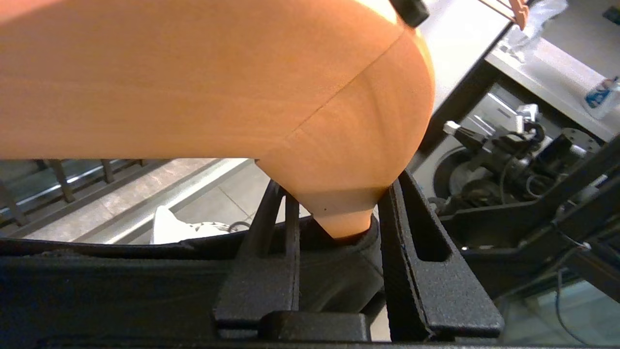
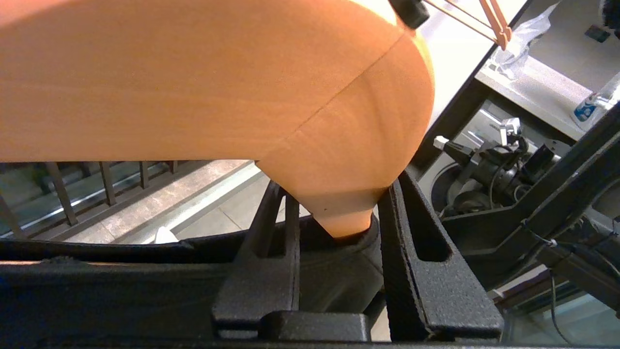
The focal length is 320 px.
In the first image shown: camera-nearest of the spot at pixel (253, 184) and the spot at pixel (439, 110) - the spot at pixel (439, 110)
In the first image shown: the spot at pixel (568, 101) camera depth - 1.32 meters
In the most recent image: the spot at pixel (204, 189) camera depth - 1.38 meters
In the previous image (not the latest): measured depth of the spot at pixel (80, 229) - 1.02 meters
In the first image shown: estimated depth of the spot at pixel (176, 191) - 1.38 meters
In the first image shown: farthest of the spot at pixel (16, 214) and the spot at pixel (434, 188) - the spot at pixel (434, 188)
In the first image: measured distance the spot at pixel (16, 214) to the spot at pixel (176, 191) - 0.55 meters
